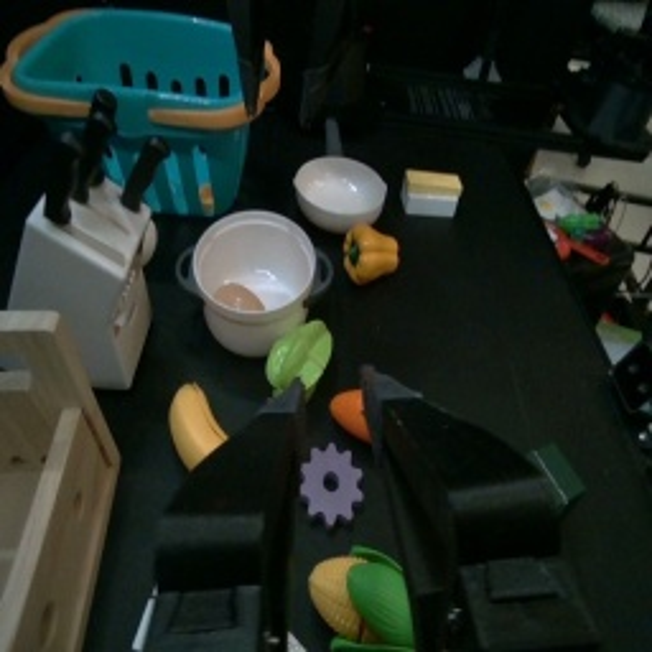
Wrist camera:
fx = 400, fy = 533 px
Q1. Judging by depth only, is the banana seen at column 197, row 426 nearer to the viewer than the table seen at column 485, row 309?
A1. yes

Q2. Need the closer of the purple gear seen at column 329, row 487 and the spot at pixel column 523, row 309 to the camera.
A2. the purple gear seen at column 329, row 487

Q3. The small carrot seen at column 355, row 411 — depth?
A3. 13.3 inches

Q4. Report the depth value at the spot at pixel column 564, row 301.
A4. 18.8 inches

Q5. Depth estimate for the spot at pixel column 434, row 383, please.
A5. 15.4 inches

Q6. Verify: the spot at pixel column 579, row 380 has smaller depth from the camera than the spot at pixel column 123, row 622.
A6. no

